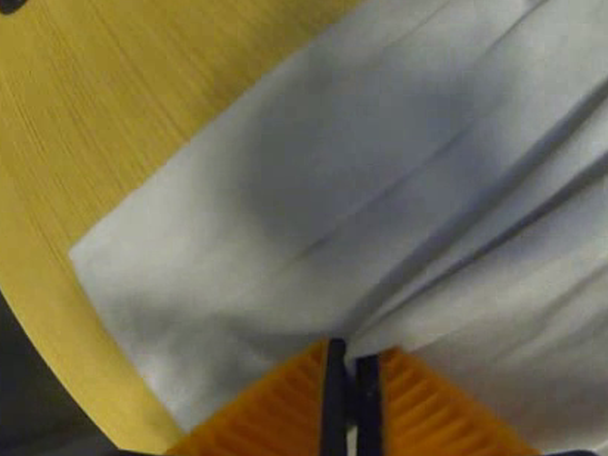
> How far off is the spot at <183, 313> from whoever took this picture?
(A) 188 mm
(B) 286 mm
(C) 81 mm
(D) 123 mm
(A) 188 mm
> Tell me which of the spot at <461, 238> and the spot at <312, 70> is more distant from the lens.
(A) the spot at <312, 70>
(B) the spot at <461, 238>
(A) the spot at <312, 70>
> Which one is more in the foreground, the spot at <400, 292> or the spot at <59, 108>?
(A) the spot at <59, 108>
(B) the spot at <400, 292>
(B) the spot at <400, 292>
